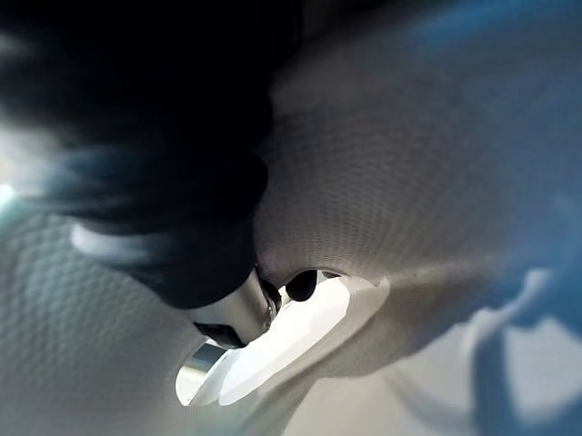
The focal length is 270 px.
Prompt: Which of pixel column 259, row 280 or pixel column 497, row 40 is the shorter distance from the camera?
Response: It looks like pixel column 497, row 40 is nearer.

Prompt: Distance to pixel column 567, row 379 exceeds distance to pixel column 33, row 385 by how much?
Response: That's about 2.9 cm.

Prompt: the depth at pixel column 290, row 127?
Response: Maybe 6.2 cm.

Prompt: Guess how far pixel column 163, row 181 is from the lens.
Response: I'd estimate 4.6 cm.

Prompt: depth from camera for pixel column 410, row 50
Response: Roughly 5.3 cm from the viewpoint.

